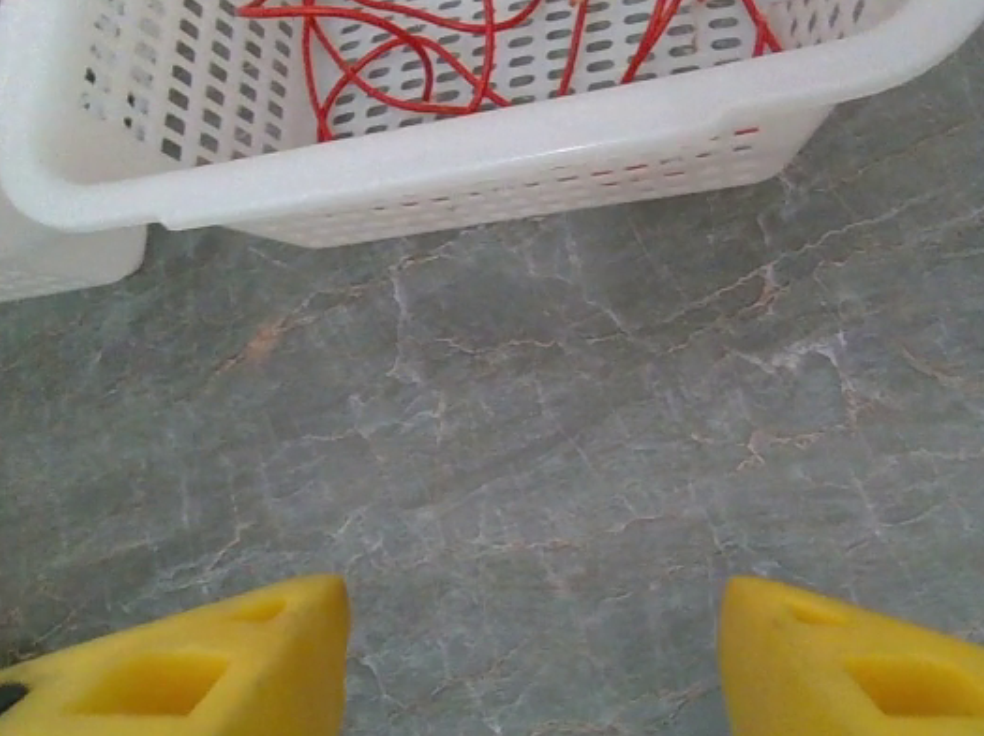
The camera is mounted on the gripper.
How does the arm need to move the fingertips, in the gripper frame, to reach the white basket @ (149, 85)?
a: left 5.2 in, down 1.6 in and forward 7.7 in
b: right 5.2 in, down 1.6 in and forward 7.7 in
c: left 5.2 in, up 1.6 in and forward 7.7 in
d: right 5.2 in, up 1.6 in and forward 7.7 in
-> c
